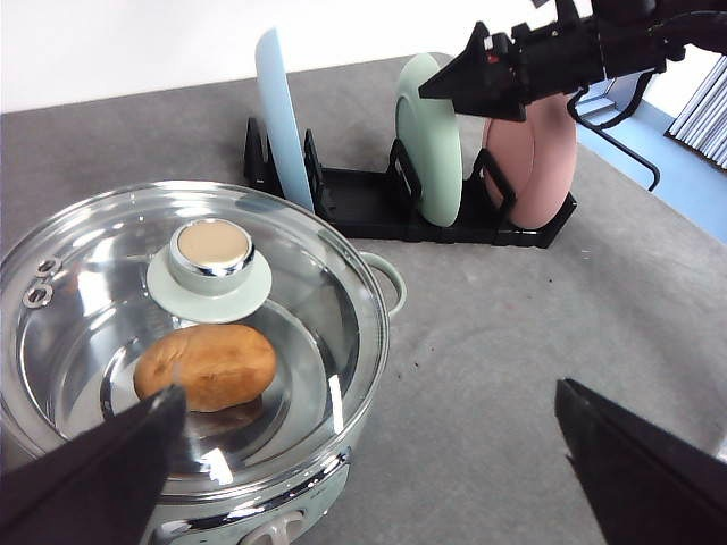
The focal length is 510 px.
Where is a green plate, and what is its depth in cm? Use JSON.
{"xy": [427, 131], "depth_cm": 54.4}
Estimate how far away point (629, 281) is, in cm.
71.7
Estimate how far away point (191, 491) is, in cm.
25.8
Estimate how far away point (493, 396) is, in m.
0.52
